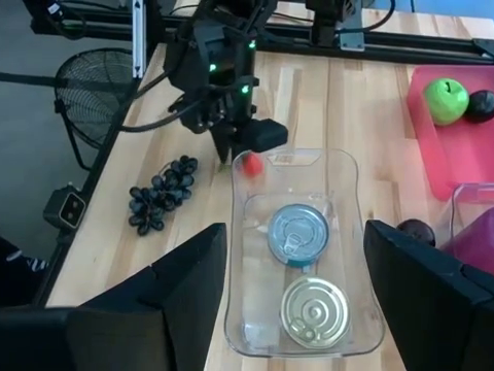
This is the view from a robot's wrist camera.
**Question:** I need the width of the can at pixel [315, 314].
**Answer:** Something like 8.2 cm.

**Question:** Depth estimate for the can at pixel [315, 314], please.
**Answer:** Looks like 40.9 cm.

